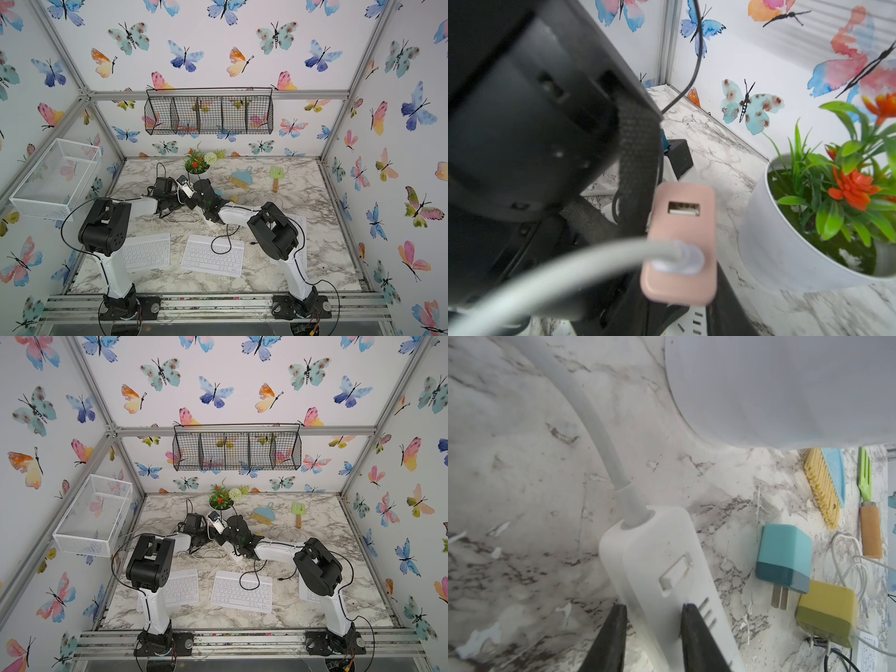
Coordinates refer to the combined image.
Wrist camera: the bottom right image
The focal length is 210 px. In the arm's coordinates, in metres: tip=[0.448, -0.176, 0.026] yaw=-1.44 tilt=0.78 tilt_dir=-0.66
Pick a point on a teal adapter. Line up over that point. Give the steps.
Teal adapter: at (784, 555)
Spot straight below the gripper: (650, 613)
Error right in the image ≈ 0.122 m
Error up in the image ≈ 0.009 m
Image right, in the arm's axes = (cos(yaw), sin(yaw)) = (cos(-1.44), sin(-1.44)) = (0.130, -0.991)
Image up, in the arm's axes = (-sin(yaw), cos(yaw)) = (0.991, 0.130)
Move = error right × image right + error up × image up = 0.122 × (0.130, -0.991) + 0.009 × (0.991, 0.130) = (0.025, -0.120) m
Target = tip + move = (0.448, -0.176) + (0.025, -0.120) = (0.473, -0.296) m
Length of the move = √(0.025² + (-0.120)²) = 0.123 m
Lined up before moving (within 0.02 m)? 0.123 ≥ 0.02, so no
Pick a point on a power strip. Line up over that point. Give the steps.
Power strip: at (659, 548)
Spot straight below the gripper: (650, 613)
Error right in the image ≈ -0.005 m (measured parallel to the ground, though from here the point appears right of the landing spot)
Error up in the image ≈ 0.030 m
Image right, in the arm's axes = (cos(yaw), sin(yaw)) = (cos(-1.44), sin(-1.44)) = (0.130, -0.991)
Image up, in the arm's axes = (-sin(yaw), cos(yaw)) = (0.991, 0.130)
Move = error right × image right + error up × image up = -0.005 × (0.130, -0.991) + 0.030 × (0.991, 0.130) = (0.029, 0.009) m
Target = tip + move = (0.448, -0.176) + (0.029, 0.009) = (0.477, -0.167) m
Length of the move = √(0.029² + 0.009²) = 0.030 m
Lined up before moving (within 0.02 m)? 0.030 ≥ 0.02, so no
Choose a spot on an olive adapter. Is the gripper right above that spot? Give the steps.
Olive adapter: at (826, 615)
Spot straight below the gripper: (650, 613)
Error right in the image ≈ 0.199 m
Error up in the image ≈ -0.052 m
Image right, in the arm's axes = (cos(yaw), sin(yaw)) = (cos(-1.44), sin(-1.44)) = (0.130, -0.991)
Image up, in the arm's axes = (-sin(yaw), cos(yaw)) = (0.991, 0.130)
Move = error right × image right + error up × image up = 0.199 × (0.130, -0.991) + (-0.052) × (0.991, 0.130) = (-0.026, -0.204) m
Target = tip + move = (0.448, -0.176) + (-0.026, -0.204) = (0.422, -0.380) m
Length of the move = √((-0.026)² + (-0.204)²) = 0.206 m
Lined up (within 0.02 m)? 0.206 ≥ 0.02, so no
